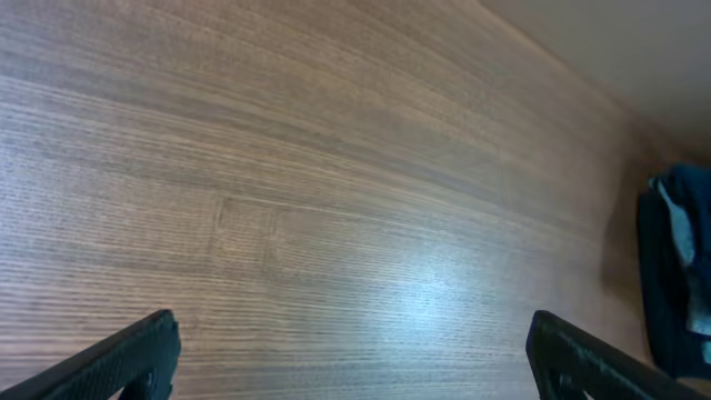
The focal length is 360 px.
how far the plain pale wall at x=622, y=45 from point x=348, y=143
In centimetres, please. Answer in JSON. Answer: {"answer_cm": 40.5}
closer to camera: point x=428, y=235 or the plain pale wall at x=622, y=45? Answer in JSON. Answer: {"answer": "point x=428, y=235"}
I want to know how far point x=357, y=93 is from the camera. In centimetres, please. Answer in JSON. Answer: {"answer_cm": 29.9}
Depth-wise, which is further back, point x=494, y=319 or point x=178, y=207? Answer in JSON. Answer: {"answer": "point x=494, y=319"}
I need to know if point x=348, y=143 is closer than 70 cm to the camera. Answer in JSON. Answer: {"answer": true}
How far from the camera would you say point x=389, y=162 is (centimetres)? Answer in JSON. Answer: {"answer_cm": 30.6}
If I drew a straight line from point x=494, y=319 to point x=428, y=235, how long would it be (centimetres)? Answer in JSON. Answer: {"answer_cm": 11.3}
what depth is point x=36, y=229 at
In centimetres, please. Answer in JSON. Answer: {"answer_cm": 18.1}
